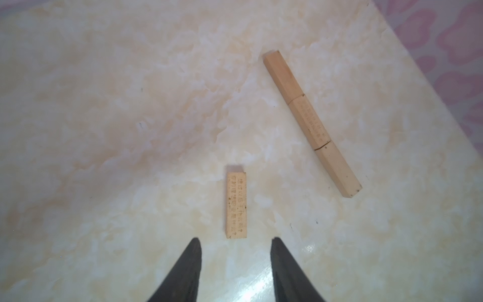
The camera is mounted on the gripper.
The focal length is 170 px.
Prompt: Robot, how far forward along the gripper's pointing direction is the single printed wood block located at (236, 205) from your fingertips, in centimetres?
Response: Projected onto the approach axis, the distance from the fingertips to the single printed wood block located at (236, 205) comes to 9.9 centimetres.

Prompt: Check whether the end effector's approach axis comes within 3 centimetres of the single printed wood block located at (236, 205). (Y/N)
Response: N

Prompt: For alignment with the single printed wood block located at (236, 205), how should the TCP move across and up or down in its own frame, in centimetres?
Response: To line the gripper up with the single printed wood block located at (236, 205) in its own frame, it should move 0.1 centimetres right and 6.7 centimetres down.

